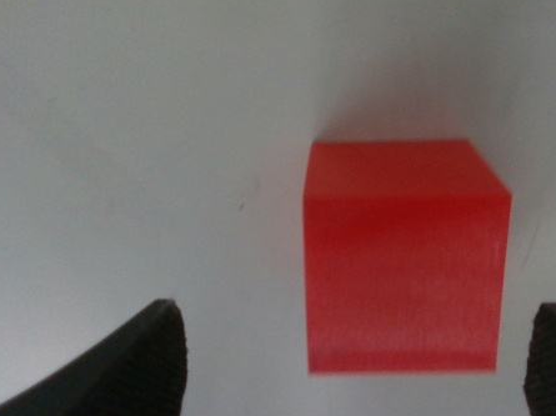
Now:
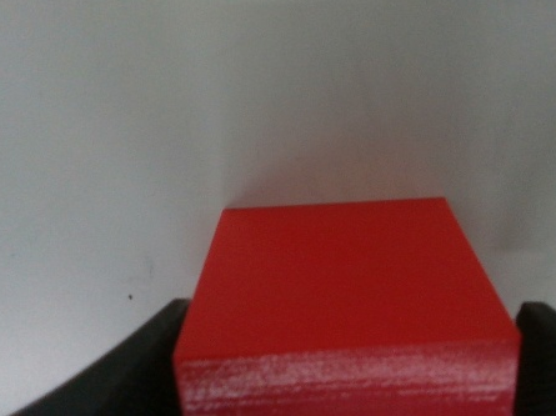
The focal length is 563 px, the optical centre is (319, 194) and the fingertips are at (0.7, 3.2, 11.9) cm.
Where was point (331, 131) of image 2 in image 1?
[391, 89]
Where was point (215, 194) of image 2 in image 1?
[307, 131]
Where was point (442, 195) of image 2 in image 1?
[467, 137]
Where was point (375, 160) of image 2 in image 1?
[420, 110]
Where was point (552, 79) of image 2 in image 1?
[547, 55]
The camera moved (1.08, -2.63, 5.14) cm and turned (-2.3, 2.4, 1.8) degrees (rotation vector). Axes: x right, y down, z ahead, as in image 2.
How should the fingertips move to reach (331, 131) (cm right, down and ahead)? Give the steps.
Match in image 1: (391, 89)
Lens distortion: small
With the camera's turn undone = (391, 89) rotated by (2.3, -2.4, -1.8) degrees = (364, 64)
Shift in y = 64 - 131 = -67 px
Pixels from centre = 64 - 194 = -130 px
Depth = (focal length * move down - pixels from centre * move ahead) / shift = (563 * (-2.63) - (-130) * 5.14) / (-67) = (-1480.69 - (-668.2)) / (-67) = -812.49 / (-67) = 12.1 cm
Right of the camera = (x - centre x) * depth / focal length = (331 - 319) * 12.1 / 563 = 0.3 cm
Down from the camera = (y - centre y) * depth / focal length = (131 - 194) * 12.1 / 563 = -1.4 cm
Offset = (right, down, depth) - fingertips = (0.3, -1.4, 12.1) - (0.7, 3.2, 11.9) = (-0.4, -4.6, 0.2) cm
Between the fingers? no
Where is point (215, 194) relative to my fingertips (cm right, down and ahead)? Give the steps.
Match in image 1: (307, 131)
Lens distortion: small
With the camera's turn undone = (307, 131) rotated by (2.3, -2.4, -1.8) degrees = (281, 109)
Shift in y = 109 - 194 = -85 px
Pixels from centre = 109 - 194 = -85 px
Depth = (focal length * move down - pixels from centre * move ahead) / shift = (563 * (-2.63) - (-85) * 5.14) / (-85) = (-1480.69 - (-436.9)) / (-85) = -1043.79 / (-85) = 12.3 cm
Right of the camera = (x - centre x) * depth / focal length = (215 - 319) * 12.3 / 563 = -2.3 cm
Down from the camera = (y - centre y) * depth / focal length = (194 - 194) * 12.3 / 563 = 0.0 cm
Offset = (right, down, depth) - fingertips = (-2.3, 0.0, 12.3) - (0.7, 3.2, 11.9) = (-3.0, -3.2, 0.4) cm
Between the fingers? no
